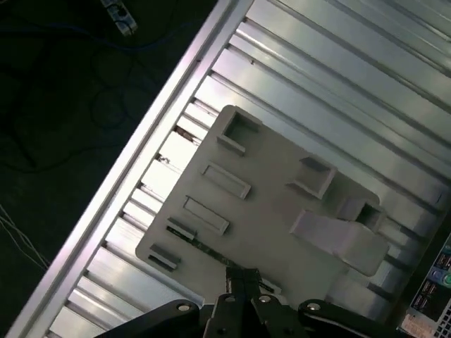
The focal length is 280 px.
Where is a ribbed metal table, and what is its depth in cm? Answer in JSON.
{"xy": [339, 64], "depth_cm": 34.1}
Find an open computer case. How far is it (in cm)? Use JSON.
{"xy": [430, 295], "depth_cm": 29.8}
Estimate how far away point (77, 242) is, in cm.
32.2
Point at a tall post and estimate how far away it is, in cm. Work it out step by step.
Pixel: (339, 236)
Endpoints: (331, 254), (349, 221)
Span in the image = √((349 − 331)² + (254 − 221)²) = 38 px
Physical span ≈ 2.6 cm
Depth = focal length × physical span / span in the image = 280 × 2.6 / 38 = 19.2 cm
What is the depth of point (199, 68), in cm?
33.5
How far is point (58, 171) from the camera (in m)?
1.14
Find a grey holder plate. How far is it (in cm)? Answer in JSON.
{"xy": [268, 189], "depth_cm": 32.4}
